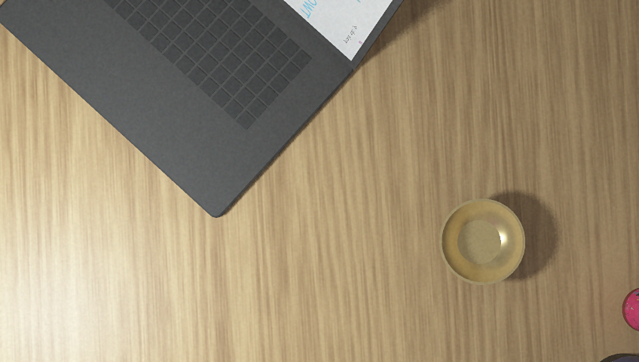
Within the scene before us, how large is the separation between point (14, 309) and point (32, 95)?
24.7 cm

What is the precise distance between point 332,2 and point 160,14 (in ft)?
0.678

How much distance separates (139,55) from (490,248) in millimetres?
459

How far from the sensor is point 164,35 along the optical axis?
137.4 centimetres

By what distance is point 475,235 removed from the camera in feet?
4.476

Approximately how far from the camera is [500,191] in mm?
1372

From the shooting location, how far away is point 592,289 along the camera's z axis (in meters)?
1.363

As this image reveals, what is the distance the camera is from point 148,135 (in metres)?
1.367

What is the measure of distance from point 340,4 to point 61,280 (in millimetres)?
447

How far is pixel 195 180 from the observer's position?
1363 mm

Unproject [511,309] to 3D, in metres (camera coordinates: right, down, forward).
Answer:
(0.219, 0.147, 1.363)

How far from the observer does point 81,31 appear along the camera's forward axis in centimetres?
137.5

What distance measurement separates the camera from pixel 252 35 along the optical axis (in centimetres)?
137.3

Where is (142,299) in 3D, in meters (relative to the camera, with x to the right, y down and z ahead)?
(-0.202, 0.136, 1.366)
